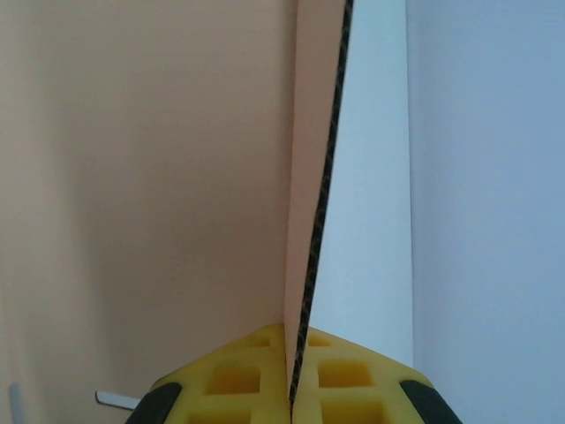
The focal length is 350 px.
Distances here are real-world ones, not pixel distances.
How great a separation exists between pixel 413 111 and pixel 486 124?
82mm

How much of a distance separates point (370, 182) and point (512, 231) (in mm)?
182

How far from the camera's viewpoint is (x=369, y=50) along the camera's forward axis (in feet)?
1.120

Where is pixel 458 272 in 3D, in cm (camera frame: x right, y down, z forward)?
(22.2, 7.8, 43.8)

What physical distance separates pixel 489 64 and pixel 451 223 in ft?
0.599

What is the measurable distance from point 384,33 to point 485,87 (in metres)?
0.125

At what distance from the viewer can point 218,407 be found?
5.9 centimetres

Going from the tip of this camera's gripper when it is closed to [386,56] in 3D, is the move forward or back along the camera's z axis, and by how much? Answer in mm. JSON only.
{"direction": "forward", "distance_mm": 276}

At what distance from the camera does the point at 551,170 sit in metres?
0.357

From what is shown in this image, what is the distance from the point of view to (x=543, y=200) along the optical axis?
1.204ft

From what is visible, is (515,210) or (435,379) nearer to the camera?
(515,210)

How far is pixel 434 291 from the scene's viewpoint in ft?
1.523

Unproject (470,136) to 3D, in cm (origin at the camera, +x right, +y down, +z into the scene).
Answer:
(21.2, -8.5, 39.1)

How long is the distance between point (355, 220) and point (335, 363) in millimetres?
279

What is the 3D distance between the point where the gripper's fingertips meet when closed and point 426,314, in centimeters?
44.8

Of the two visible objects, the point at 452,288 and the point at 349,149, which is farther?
the point at 452,288

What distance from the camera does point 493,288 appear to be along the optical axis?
1.373 ft

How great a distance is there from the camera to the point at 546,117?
350 mm

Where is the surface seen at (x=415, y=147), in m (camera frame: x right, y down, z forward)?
(0.164, -0.079, 0.432)

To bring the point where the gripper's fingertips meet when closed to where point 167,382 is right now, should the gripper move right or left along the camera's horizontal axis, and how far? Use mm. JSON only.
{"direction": "left", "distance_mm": 23}

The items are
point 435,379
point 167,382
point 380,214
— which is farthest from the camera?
point 435,379

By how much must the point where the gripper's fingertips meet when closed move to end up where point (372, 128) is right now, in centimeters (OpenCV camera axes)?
(9.1, -12.2, 26.5)

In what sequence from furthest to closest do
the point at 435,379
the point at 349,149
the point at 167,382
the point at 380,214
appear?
1. the point at 435,379
2. the point at 380,214
3. the point at 349,149
4. the point at 167,382

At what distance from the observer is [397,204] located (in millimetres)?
424

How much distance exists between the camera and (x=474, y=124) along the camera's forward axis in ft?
1.267

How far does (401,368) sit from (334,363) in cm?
1.3

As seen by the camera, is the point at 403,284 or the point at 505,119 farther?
the point at 403,284
